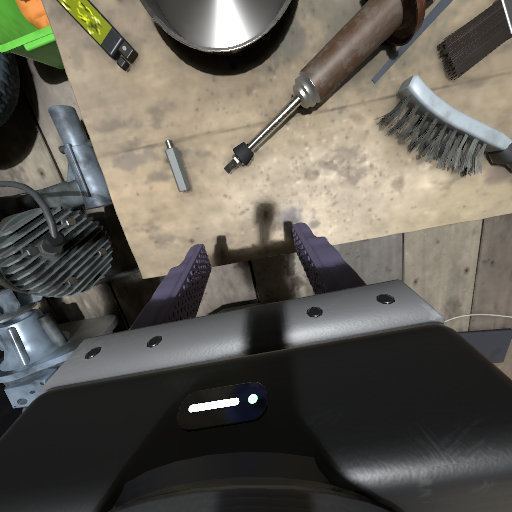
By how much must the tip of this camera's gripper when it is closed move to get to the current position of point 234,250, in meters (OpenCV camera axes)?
(-0.024, 0.000, 0.119)

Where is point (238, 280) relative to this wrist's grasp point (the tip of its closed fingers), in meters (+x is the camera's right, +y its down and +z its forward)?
(-0.040, 0.070, 0.398)

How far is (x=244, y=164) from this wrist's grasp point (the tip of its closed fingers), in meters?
0.12

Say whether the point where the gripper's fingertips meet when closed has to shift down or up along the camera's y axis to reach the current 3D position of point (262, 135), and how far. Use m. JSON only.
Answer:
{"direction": "up", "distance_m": 0.122}

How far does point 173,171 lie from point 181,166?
0.035ft

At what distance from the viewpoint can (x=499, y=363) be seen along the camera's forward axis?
2.197 feet

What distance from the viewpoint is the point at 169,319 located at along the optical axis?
0.10m

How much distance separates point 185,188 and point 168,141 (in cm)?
5.2

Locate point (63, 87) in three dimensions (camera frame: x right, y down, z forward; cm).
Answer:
(-38.0, -33.2, 44.7)

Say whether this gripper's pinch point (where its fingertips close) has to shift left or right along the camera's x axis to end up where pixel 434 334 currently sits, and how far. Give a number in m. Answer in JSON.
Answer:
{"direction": "right", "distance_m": 0.045}

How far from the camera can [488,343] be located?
24.87 inches

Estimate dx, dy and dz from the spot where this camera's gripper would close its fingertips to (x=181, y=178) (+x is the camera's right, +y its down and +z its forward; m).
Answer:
(-0.081, -0.082, 0.077)

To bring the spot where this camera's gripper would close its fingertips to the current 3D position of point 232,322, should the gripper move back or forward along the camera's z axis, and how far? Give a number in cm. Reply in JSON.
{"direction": "back", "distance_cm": 11.4}

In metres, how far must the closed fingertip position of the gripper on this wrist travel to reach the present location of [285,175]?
0.13

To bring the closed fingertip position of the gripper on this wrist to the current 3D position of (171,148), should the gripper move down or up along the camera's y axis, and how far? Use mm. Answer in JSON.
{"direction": "up", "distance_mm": 112}

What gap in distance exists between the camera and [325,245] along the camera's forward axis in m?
0.13

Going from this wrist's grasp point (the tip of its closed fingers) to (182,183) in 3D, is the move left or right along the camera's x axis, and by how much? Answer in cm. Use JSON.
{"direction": "left", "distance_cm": 8.1}

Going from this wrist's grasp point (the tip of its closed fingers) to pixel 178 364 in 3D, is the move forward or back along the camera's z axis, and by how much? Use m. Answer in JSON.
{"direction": "back", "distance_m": 0.125}

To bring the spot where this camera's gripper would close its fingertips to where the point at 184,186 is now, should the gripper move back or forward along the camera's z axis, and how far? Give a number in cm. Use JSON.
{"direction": "forward", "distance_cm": 7.9}
